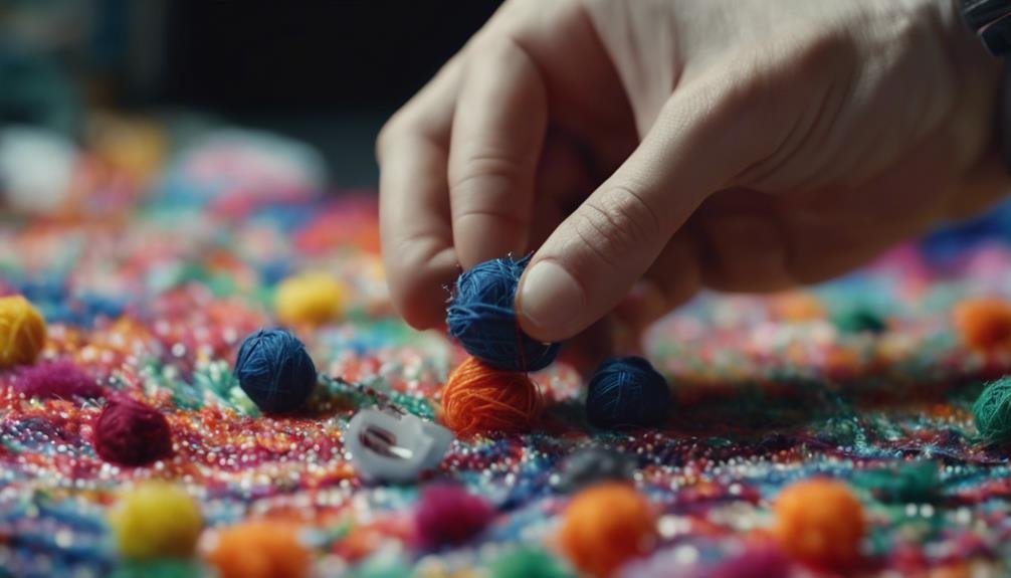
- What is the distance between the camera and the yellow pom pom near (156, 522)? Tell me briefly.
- Roughly 31.5 cm.
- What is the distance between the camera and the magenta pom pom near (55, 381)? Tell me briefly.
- Roughly 40.4 cm.
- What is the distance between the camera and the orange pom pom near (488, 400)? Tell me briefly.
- Roughly 38.0 cm.
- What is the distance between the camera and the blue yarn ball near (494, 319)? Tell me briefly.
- Roughly 37.3 cm.
